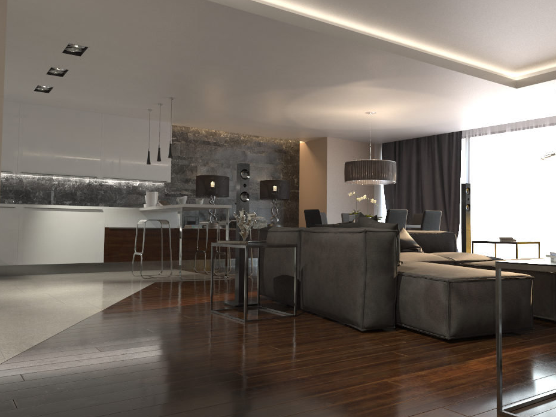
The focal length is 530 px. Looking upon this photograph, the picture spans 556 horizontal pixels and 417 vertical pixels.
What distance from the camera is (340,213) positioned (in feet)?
34.2

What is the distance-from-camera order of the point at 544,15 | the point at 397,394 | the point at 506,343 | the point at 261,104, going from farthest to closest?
1. the point at 261,104
2. the point at 544,15
3. the point at 506,343
4. the point at 397,394

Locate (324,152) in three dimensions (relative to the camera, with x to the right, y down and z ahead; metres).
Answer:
(0.91, -1.10, 10.34)

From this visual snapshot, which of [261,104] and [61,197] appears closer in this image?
[261,104]

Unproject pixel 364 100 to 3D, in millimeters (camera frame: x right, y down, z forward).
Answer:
(1219, -1521, 7295)

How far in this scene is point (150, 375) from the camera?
2499mm

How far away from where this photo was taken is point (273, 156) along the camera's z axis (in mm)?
10753

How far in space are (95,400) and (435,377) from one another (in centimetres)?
145

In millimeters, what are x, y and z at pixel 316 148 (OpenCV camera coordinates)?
(787, -1204, 10550)

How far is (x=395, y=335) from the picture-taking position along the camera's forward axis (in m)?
3.33

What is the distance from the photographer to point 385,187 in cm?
1113

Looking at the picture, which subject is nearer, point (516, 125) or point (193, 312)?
point (193, 312)

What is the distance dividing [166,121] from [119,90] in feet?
6.43

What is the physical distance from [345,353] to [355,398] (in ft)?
2.51

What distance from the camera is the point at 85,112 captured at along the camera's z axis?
858cm

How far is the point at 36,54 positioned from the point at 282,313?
3.90 metres

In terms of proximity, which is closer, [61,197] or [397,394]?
[397,394]

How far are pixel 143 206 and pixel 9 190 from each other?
1.99m

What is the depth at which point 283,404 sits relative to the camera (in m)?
2.05

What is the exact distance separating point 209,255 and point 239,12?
5396 mm

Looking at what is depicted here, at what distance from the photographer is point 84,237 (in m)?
8.17

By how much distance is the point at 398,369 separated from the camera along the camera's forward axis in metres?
2.52

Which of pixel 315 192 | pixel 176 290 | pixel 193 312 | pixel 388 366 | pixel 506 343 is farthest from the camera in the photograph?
pixel 315 192
